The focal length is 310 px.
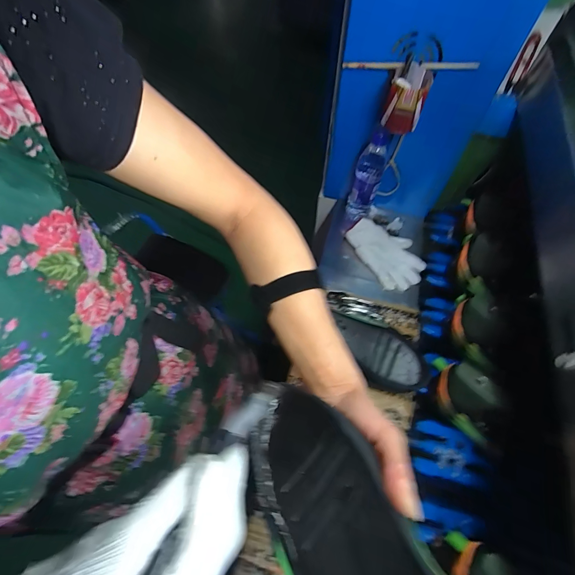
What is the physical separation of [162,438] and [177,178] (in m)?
0.30

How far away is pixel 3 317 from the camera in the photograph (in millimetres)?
163

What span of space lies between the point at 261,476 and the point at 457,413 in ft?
1.43

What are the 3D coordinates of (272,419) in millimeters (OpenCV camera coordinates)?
(-13, 126, 293)

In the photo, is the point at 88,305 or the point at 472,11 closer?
the point at 88,305

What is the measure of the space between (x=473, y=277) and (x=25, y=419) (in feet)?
2.50

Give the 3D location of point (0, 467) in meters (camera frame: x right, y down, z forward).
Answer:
(-0.164, 0.104, 0.184)

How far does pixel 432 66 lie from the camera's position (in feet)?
1.76

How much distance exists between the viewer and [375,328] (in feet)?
1.97

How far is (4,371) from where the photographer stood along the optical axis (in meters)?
0.17

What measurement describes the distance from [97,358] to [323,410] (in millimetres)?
175

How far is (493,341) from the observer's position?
57.3 cm

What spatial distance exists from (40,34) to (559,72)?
2.327 feet

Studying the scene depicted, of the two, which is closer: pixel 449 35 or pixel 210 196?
pixel 210 196

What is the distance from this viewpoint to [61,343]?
19.0 cm

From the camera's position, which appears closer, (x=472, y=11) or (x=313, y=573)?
(x=313, y=573)

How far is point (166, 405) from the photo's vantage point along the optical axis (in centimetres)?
37.1

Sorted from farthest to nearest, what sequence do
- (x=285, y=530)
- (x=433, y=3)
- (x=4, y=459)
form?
(x=433, y=3) > (x=285, y=530) > (x=4, y=459)

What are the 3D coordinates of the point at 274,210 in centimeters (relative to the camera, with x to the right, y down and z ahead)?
(-1.2, -8.2, 34.2)

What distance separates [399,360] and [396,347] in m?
0.03

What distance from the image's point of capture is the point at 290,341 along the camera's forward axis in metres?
0.31

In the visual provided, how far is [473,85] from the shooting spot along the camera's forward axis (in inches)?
26.67

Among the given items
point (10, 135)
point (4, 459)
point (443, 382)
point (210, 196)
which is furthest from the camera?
point (443, 382)
